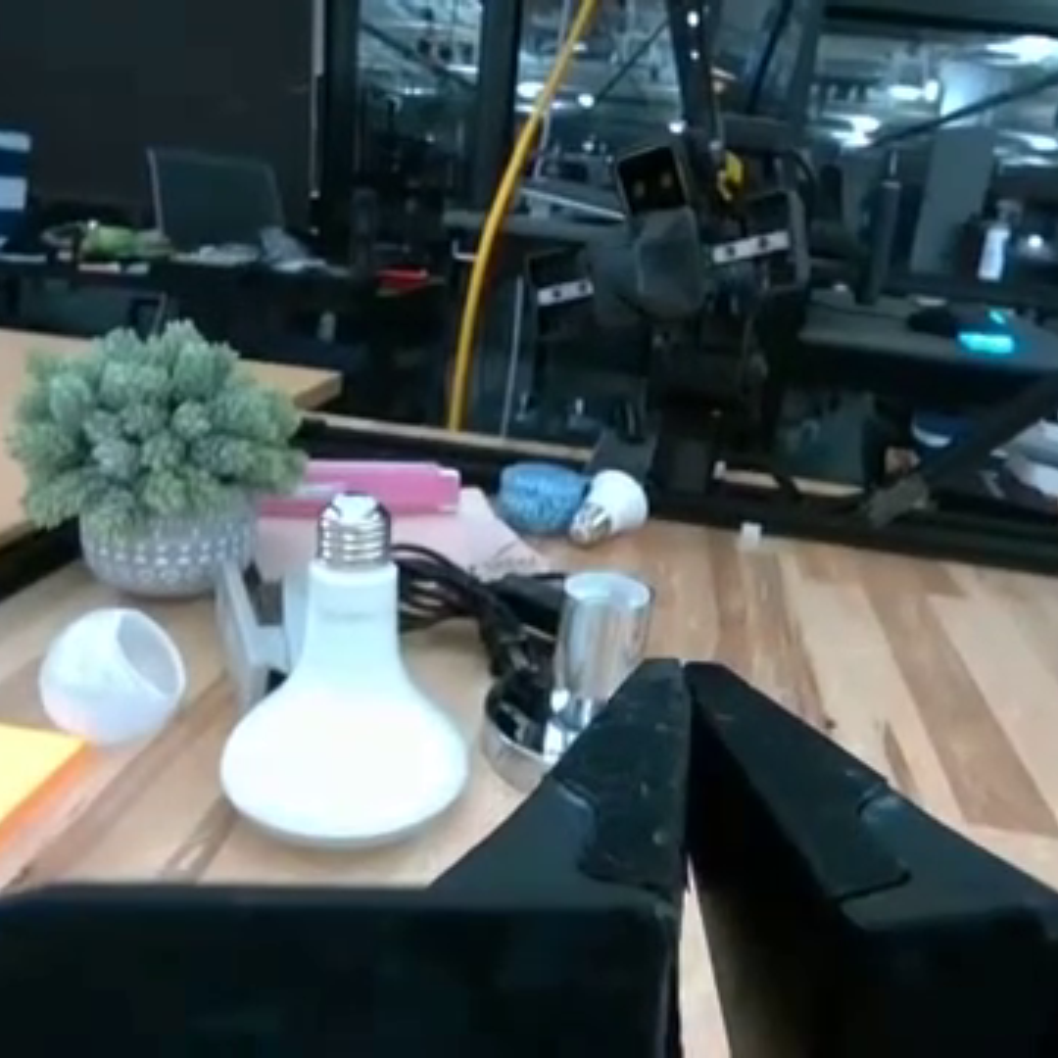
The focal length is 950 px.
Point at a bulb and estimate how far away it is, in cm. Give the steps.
Pixel: (609, 512)
Opposite edges: (599, 541), (629, 477)
Span in pixels = √((629 - 599)² + (541 - 477)²) = 71 px
Actual span ≈ 5.4 cm
Distance = focal length · actual span / span in pixels = 950 · 5.4 / 71 = 72.3 cm
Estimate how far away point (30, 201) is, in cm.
227.5
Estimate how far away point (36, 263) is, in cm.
209.0
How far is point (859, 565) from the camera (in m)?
0.694
